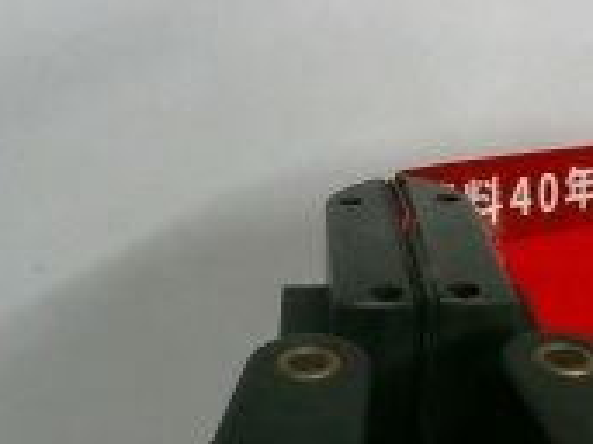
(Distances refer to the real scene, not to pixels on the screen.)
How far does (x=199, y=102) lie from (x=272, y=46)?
2.0cm

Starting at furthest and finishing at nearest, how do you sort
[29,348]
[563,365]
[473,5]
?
[473,5] → [29,348] → [563,365]

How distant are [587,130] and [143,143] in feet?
0.310

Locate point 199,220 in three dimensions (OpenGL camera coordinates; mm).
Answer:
(-17, 0, -140)

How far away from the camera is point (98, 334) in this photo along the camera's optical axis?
0.425ft

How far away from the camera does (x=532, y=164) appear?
133mm

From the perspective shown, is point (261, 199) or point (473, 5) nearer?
point (261, 199)

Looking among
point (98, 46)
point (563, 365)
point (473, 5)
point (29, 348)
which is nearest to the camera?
point (563, 365)

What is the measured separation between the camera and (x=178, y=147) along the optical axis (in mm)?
143

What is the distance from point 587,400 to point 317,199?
8.3 centimetres

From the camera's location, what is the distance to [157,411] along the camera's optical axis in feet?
0.418

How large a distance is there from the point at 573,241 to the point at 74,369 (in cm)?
9.2

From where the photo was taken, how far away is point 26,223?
0.439 feet

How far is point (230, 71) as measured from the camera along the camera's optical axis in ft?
0.494

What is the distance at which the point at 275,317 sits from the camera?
13.6cm

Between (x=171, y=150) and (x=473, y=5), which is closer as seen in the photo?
(x=171, y=150)

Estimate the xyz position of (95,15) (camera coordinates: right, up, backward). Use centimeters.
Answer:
(-3.8, 3.9, -14.9)

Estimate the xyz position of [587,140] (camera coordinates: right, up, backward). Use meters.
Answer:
(0.064, 0.018, -0.163)

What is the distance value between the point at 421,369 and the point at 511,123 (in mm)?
90

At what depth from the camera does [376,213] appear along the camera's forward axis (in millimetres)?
107

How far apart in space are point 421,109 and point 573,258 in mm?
44

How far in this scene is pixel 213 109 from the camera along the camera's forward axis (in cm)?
14.7
